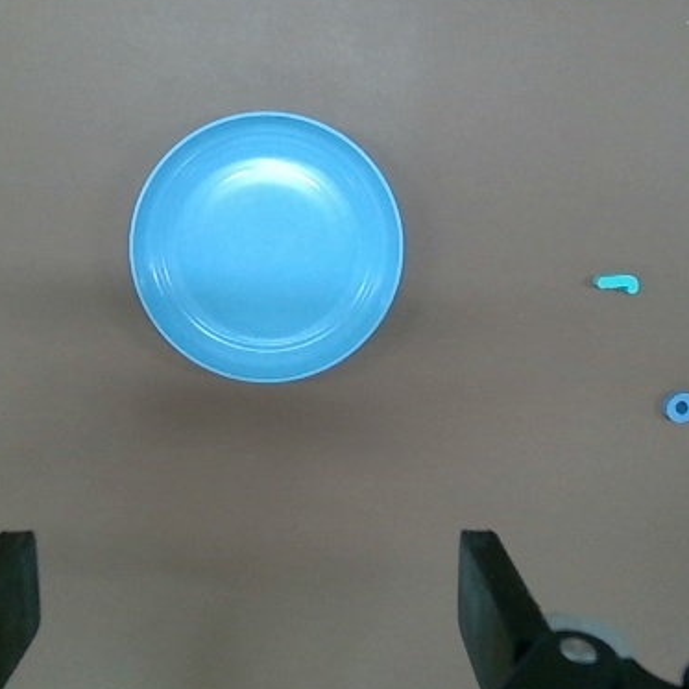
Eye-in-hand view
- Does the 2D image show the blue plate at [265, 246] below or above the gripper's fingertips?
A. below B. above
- B
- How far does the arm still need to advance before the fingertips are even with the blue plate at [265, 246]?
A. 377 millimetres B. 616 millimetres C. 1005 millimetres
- A
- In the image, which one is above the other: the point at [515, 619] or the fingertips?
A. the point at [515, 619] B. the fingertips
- B
